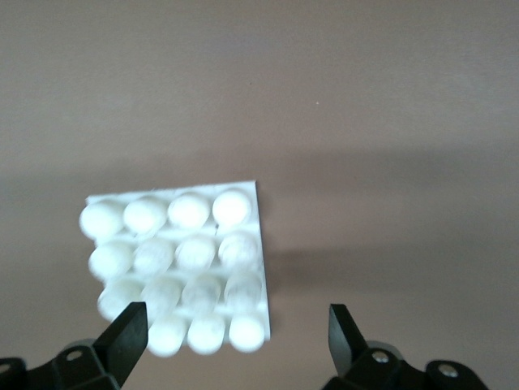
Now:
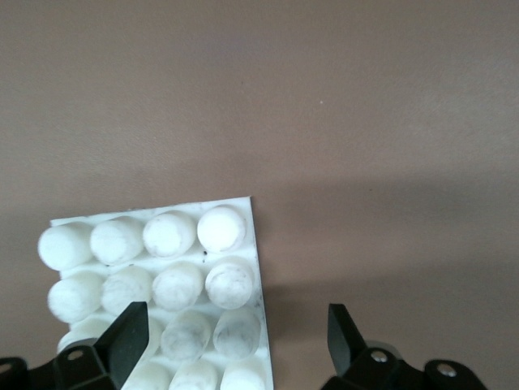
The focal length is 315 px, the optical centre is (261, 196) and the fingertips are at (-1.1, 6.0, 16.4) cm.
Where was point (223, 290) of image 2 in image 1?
[233, 258]
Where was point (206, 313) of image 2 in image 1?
[218, 274]
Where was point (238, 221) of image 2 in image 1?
[246, 202]
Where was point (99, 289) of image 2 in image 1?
[130, 255]
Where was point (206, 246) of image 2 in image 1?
[219, 221]
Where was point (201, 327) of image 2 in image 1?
[214, 286]
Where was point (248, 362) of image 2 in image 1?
[252, 313]
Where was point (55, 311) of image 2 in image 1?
[94, 272]
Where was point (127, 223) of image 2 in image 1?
[154, 202]
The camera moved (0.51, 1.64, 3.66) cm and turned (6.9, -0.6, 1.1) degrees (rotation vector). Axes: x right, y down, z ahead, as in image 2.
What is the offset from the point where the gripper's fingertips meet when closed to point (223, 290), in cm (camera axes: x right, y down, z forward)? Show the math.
In image 1: (233, 258)
Lens distortion: small
Without the rotation = (233, 258) rotated by (-6.9, 0.6, -1.1) degrees = (237, 299)
Parallax in x = 237 - 223 = 14 px
Pixels from centre = 237 - 261 = -24 px
Depth = (focal length × move right - pixels from centre × move ahead) / parallax = (315 × 0.51 - (-24) × 3.66) / 14 = (160.65 - (-87.84)) / 14 = 248.49 / 14 = 17.7 cm
Right of the camera = (x - centre x) × depth / focal length = (223 - 261) × 17.7 / 315 = -2.1 cm
Down from the camera = (y - centre y) × depth / focal length = (290 - 196) × 17.7 / 315 = 5.3 cm
Offset = (right, down, depth) - fingertips = (-2.1, 5.3, 17.7) - (-1.1, 6.0, 16.4) = (-1.0, -0.7, 1.3) cm
Would closing now pinch that exact spot? maybe
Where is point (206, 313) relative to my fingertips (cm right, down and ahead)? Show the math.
In image 1: (218, 274)
Lens distortion: small
Without the rotation = (218, 274) rotated by (-6.9, 0.6, -1.1) degrees = (222, 316)
Parallax in x = 222 - 206 = 16 px
Pixels from centre = 222 - 261 = -39 px
Depth = (focal length × move right - pixels from centre × move ahead) / parallax = (315 × 0.51 - (-39) × 3.66) / 16 = (160.65 - (-142.74)) / 16 = 303.39 / 16 = 19.0 cm
Right of the camera = (x - centre x) × depth / focal length = (206 - 261) × 19.0 / 315 = -3.3 cm
Down from the camera = (y - centre y) × depth / focal length = (313 - 196) × 19.0 / 315 = 7.1 cm
Offset = (right, down, depth) - fingertips = (-3.3, 7.1, 19.0) - (-1.1, 6.0, 16.4) = (-2.2, 1.1, 2.6) cm
Would closing now pinch that exact spot? no
